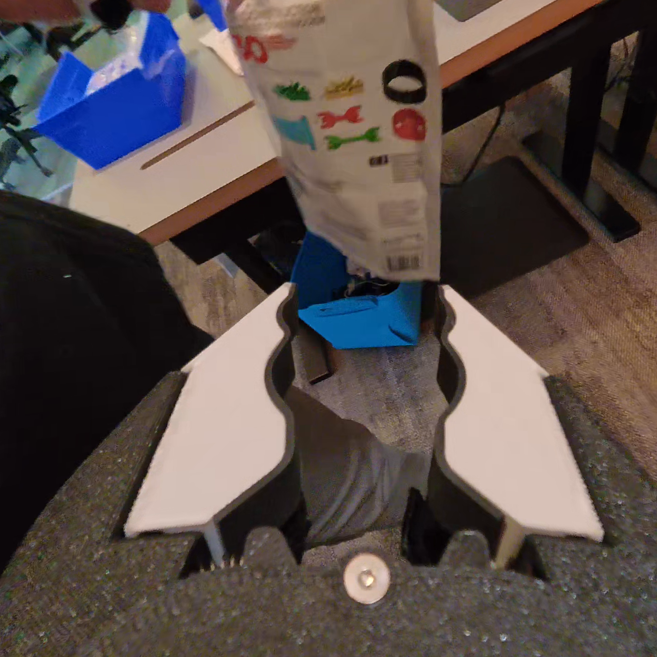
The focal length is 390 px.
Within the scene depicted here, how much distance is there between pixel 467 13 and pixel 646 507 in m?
0.674

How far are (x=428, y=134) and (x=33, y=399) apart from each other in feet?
0.799

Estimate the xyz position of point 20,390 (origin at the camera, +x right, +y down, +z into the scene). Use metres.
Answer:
(-0.116, 0.024, 0.164)

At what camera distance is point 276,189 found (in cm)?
63.9

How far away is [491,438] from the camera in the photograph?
73 millimetres

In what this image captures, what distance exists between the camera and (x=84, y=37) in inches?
40.71

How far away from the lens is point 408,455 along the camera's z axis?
68.1cm

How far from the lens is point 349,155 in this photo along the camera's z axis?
26.3 cm

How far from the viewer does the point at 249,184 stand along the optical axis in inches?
22.63

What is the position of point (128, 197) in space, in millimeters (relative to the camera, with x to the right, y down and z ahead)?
(-316, -213, 671)

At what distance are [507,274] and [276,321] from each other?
122.2 centimetres

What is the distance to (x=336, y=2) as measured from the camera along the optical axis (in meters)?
0.199

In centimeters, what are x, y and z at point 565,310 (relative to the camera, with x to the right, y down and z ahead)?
(68.7, -5.2, 105.0)

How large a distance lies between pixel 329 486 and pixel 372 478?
0.086 m

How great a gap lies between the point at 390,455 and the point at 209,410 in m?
0.559

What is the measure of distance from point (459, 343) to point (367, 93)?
189mm

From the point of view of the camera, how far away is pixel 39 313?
0.585 ft

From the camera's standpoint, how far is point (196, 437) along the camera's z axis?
0.258 ft
